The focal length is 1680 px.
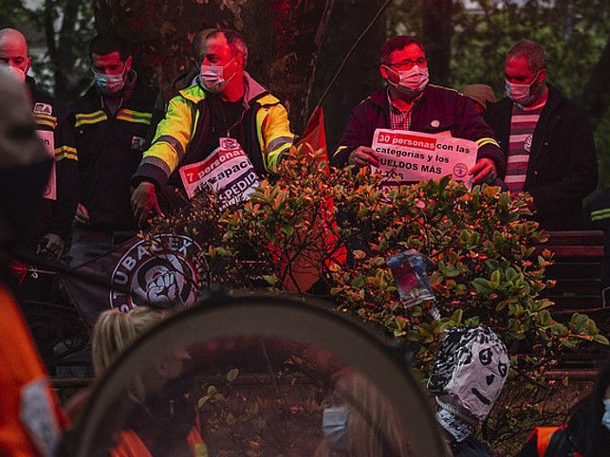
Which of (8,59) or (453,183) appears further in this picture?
(8,59)

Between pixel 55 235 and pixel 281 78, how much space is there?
272 centimetres

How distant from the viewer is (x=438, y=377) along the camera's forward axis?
21.4 feet

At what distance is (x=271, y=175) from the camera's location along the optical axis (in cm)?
903

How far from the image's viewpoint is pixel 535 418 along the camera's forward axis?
8394 millimetres

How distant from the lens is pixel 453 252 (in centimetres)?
779

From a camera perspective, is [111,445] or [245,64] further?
[245,64]

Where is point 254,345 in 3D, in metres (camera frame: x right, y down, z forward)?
(-0.09, 0.22, 3.12)

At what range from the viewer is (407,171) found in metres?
9.33

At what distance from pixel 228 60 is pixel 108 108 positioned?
1172 millimetres

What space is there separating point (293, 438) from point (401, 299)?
3510 millimetres

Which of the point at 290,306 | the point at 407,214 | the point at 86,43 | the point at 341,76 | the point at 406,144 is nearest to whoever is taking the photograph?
the point at 290,306

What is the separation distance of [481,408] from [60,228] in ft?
13.6

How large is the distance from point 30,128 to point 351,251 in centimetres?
495

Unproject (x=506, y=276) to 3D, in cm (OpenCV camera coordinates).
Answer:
(92, 22, 770)

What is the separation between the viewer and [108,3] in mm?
11966

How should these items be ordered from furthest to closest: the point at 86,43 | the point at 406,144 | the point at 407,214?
the point at 86,43 > the point at 406,144 > the point at 407,214

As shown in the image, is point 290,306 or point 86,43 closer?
point 290,306

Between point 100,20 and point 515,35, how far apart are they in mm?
11966

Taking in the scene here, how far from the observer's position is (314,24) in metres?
12.1

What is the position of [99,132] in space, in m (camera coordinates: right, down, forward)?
(-1.27, -0.60, 10.38)

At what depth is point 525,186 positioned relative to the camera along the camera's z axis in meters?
10.8

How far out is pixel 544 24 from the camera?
23279 millimetres
